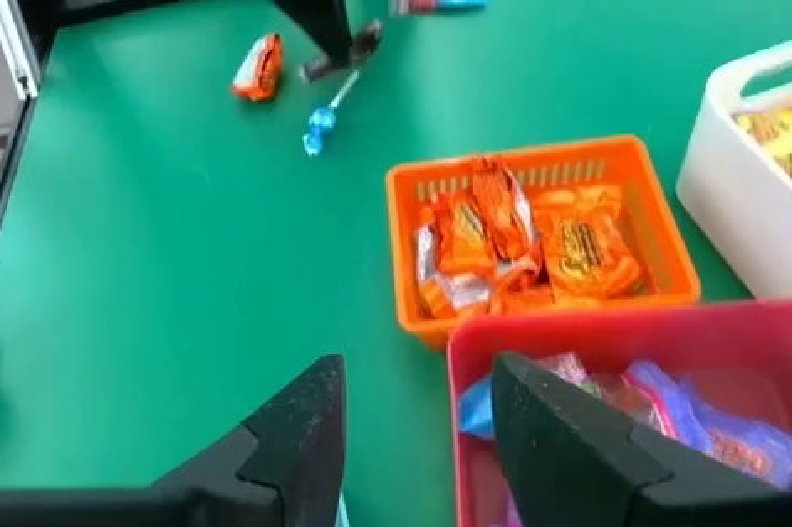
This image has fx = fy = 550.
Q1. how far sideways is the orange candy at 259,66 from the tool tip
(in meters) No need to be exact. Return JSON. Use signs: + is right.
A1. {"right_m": -0.10}

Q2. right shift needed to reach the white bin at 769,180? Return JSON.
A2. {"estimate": true}

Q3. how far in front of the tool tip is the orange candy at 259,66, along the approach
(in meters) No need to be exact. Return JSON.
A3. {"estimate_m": 0.41}

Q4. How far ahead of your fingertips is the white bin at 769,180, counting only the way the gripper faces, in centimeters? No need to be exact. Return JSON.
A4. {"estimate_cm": 18}

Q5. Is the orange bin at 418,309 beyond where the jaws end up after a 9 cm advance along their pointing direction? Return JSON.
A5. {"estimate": true}

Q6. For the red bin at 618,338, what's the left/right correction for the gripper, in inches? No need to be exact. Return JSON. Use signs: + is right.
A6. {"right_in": 5}

